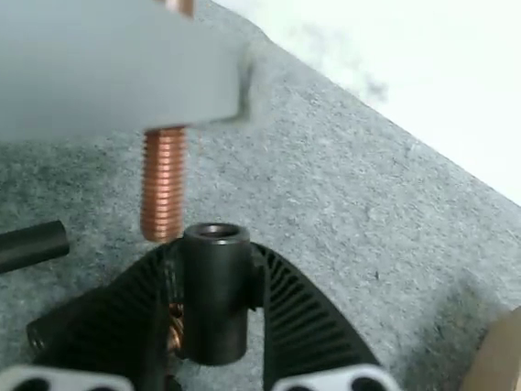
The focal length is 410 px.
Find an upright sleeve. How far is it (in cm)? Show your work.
Location: (214, 287)
Opposite edges: (219, 223), (223, 364)
Apparent size = √((223 - 219)² + (364 - 223)²) = 141 px
Actual size ≈ 3.8 cm
Depth = focal length · actual size / apparent size = 410 · 3.8 / 141 = 11.0 cm
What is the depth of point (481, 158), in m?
0.395
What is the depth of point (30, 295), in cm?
18.3
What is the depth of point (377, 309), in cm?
24.0
